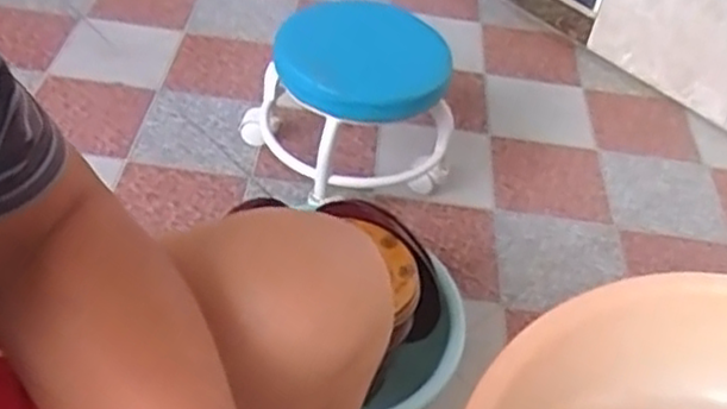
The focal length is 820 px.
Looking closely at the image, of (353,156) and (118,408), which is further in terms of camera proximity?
(353,156)

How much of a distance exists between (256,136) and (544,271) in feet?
1.597

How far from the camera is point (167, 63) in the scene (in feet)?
4.760

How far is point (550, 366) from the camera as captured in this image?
0.636 meters

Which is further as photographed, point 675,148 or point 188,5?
point 188,5

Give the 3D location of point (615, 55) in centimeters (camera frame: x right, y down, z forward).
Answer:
(49.2, -29.1, 159.0)

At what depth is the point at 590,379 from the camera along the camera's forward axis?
26.09 inches

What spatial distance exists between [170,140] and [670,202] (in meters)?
0.796

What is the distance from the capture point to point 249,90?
4.772 ft

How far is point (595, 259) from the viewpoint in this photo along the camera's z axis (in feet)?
3.888

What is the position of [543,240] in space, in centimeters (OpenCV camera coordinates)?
(26.8, 5.4, 121.7)

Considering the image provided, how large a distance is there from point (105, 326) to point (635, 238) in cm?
100.6

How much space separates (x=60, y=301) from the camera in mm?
376

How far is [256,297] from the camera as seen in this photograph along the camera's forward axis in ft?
1.446

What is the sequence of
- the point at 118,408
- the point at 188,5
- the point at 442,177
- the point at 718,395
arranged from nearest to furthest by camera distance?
the point at 118,408, the point at 718,395, the point at 442,177, the point at 188,5

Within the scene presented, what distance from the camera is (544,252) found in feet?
3.928

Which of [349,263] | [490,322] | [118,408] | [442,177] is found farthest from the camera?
[442,177]

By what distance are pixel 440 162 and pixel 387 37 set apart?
20.6cm

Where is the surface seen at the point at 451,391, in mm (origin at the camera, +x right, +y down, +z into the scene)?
(112, 238, 1038)

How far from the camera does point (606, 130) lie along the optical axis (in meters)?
1.501

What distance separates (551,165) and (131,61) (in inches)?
29.67

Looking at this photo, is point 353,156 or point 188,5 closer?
point 353,156

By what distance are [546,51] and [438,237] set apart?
2.058 feet
